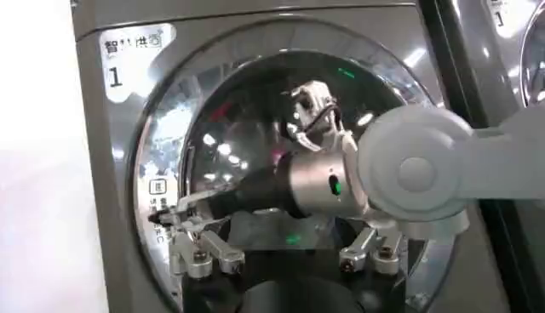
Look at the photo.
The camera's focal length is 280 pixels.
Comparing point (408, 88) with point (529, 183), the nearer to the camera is point (529, 183).
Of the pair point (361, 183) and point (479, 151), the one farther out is point (361, 183).
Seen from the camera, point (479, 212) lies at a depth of 53.3 cm.
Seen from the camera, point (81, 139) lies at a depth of 44.3 cm.
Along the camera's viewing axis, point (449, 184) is 18.8 cm out.
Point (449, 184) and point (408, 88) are 38.3 cm apart.
